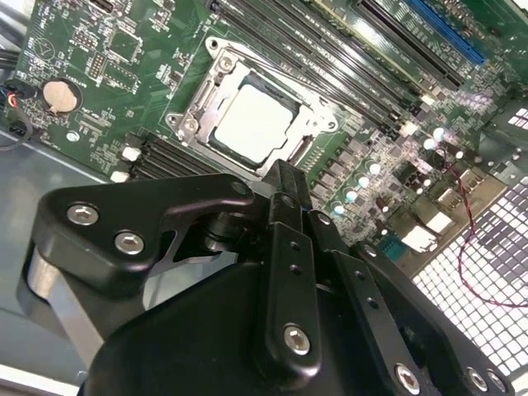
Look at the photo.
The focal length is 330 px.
The real-world width of the cpu is close to 4.4 cm.
The distance from the camera to the cpu is 22.0 cm.
